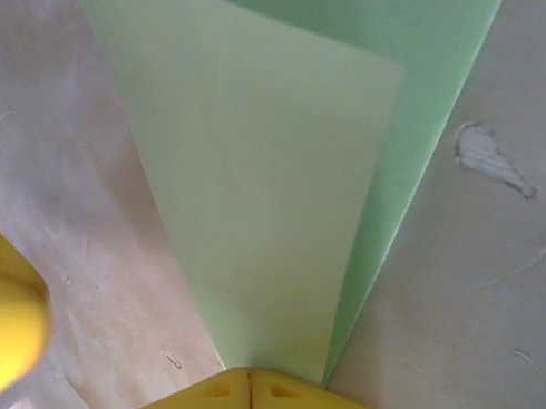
Operator: Which is at less depth: pixel (417, 144) or pixel (147, 42)?
(A) pixel (147, 42) (B) pixel (417, 144)
Robot: (B) pixel (417, 144)
Operator: I need to know which is nearer the camera, pixel (96, 164) or the green paper at (257, 177).
(A) pixel (96, 164) (B) the green paper at (257, 177)
Robot: (B) the green paper at (257, 177)
Operator: Kindly provide the distance between pixel (446, 213) and the green paper at (257, 177).
(A) 3.5 cm (B) 1.6 cm
Robot: (A) 3.5 cm
Operator: Depth reading at pixel (446, 213)?
(A) 11.5 cm (B) 6.6 cm (C) 3.8 cm
Robot: (B) 6.6 cm
